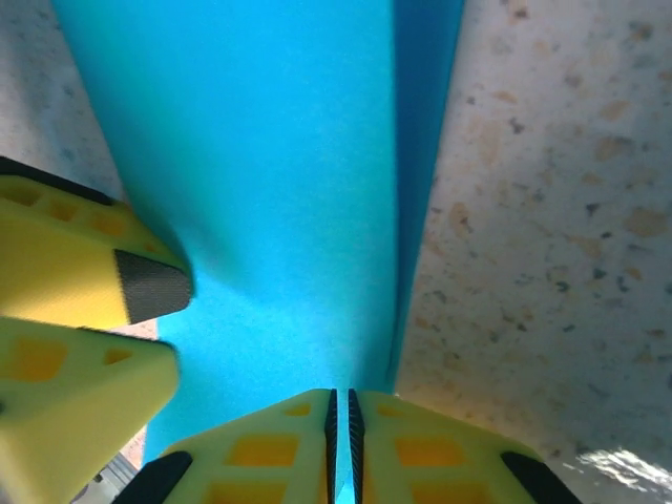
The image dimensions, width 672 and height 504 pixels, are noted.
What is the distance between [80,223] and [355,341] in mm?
85

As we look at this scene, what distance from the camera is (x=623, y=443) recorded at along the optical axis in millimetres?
65

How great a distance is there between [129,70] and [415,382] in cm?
9.9

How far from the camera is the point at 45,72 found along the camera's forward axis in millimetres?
127

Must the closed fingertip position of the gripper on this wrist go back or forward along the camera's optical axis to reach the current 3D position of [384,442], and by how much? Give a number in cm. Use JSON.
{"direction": "back", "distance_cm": 2.7}

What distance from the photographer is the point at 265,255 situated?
9.7cm

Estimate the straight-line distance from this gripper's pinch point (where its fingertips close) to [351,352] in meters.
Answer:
0.013

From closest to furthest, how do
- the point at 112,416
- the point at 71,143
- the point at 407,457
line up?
the point at 407,457
the point at 112,416
the point at 71,143

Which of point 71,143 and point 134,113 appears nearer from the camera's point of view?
point 134,113

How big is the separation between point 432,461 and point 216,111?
0.252 ft

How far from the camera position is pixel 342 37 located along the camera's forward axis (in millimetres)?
62

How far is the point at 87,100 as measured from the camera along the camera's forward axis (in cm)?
11.9

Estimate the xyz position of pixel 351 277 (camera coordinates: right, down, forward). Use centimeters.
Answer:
(0.3, 0.4, 8.4)

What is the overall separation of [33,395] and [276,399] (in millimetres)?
63

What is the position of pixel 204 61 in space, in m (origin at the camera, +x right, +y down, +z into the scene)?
(-0.027, -0.039, 0.081)

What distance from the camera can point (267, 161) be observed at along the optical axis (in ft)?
0.271

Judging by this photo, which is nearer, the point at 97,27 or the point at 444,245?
the point at 444,245

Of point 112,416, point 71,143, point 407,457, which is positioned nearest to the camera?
point 407,457

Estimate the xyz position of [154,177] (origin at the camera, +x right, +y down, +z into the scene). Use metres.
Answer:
(-0.050, -0.021, 0.112)

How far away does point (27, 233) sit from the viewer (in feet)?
0.350

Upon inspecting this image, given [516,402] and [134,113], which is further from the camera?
[134,113]

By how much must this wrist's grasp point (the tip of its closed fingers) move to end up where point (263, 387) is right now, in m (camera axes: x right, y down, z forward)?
(-0.024, 0.005, 0.031)

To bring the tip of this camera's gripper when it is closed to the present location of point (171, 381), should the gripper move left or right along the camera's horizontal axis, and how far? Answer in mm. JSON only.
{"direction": "left", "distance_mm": 43}

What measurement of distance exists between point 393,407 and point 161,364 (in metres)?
0.055

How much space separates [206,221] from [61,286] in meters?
0.049

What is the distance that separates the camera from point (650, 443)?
0.063 m

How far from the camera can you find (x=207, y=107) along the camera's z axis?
0.284 ft
